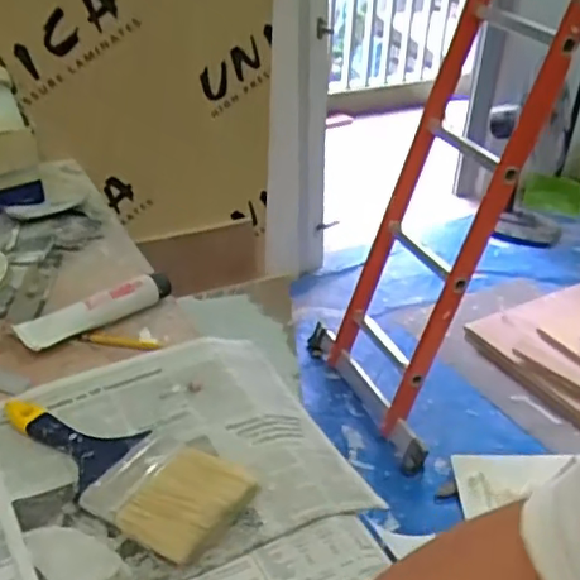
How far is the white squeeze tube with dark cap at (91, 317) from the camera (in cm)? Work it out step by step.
Edges: (20, 342), (169, 282)
Physical span parallel to the image plane: about 17.9 cm
Span in pixels = sqrt((169 - 20)^2 + (342 - 282)^2) = 161 px
Focal length: about 750 px
Depth = focal length * physical span / span in pixels = 750 * 17.9 / 161 = 83.4 cm
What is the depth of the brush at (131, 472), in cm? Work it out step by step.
Edges: (4, 406), (233, 522)
Physical span parallel to the image plane: about 22.5 cm
Span in pixels = sqrt((233 - 4)^2 + (522 - 406)^2) = 257 px
Depth = focal length * physical span / span in pixels = 750 * 22.5 / 257 = 65.7 cm
